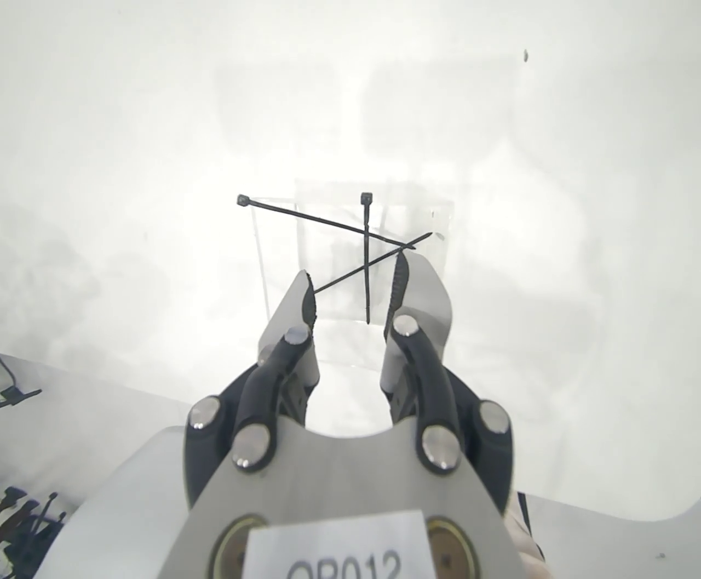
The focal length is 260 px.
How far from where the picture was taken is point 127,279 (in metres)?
0.213

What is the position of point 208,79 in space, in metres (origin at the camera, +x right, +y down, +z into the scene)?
(-0.084, -0.114, 0.141)

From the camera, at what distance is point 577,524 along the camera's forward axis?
3.196 feet

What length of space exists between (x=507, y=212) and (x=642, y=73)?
71 millimetres

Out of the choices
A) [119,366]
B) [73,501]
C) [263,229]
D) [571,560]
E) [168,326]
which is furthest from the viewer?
[73,501]

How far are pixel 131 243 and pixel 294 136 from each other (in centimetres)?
16.7

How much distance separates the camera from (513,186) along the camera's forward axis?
12.9 cm

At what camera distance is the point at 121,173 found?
17.5cm

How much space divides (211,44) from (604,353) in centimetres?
29.1

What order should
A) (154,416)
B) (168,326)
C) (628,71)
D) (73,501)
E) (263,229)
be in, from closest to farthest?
(628,71), (263,229), (168,326), (154,416), (73,501)

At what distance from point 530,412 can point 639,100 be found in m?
0.191

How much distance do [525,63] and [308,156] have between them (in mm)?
112

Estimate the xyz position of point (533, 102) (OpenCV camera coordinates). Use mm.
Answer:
(83, -81, 115)

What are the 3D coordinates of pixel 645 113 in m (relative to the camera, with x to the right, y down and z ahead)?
(0.127, -0.071, 0.108)

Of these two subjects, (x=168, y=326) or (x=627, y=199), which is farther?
(x=168, y=326)

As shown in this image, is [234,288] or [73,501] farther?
[73,501]

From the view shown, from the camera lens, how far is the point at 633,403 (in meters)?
0.162

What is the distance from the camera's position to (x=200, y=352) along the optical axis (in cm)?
22.8

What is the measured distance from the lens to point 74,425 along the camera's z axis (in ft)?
6.016

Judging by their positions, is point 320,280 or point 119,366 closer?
point 320,280

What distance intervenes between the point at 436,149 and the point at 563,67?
0.058m

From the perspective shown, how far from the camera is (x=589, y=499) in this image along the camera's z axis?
0.659ft

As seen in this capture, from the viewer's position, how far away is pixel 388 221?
0.489ft
